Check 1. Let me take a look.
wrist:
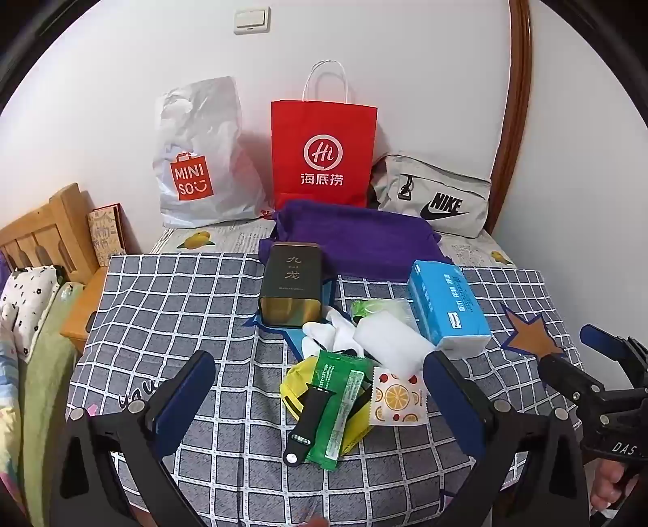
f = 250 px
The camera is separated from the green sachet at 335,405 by 23.2 centimeters.
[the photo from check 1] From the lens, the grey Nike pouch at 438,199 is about 54.2 centimeters away.
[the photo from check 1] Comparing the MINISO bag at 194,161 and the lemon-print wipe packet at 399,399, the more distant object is the MINISO bag.
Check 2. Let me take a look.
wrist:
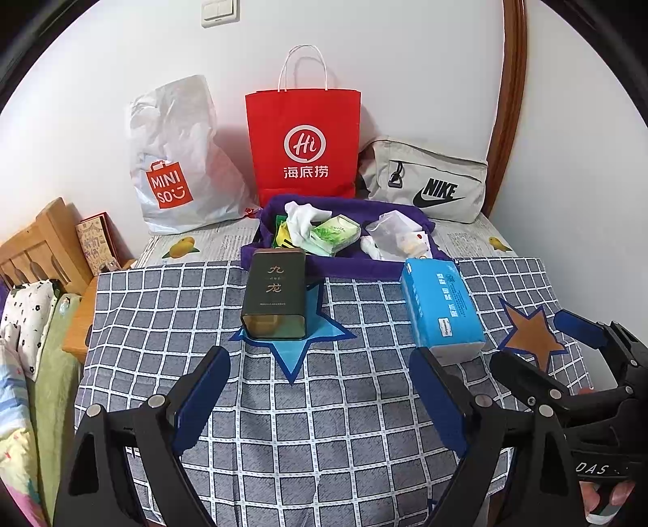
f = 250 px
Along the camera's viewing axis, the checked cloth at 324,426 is 25.1 centimeters out.
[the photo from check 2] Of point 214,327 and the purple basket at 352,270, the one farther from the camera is the purple basket at 352,270.
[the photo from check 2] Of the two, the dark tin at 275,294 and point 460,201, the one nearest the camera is the dark tin at 275,294.
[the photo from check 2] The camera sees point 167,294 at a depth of 36.9 centimeters.
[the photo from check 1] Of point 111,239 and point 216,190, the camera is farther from point 111,239.
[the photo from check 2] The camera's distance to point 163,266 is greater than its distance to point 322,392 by 11.5 centimeters.
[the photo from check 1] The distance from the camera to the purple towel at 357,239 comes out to 51.7 centimeters.
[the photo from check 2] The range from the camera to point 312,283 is 40.4 centimeters.
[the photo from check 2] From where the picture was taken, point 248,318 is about 29.4 centimeters away.
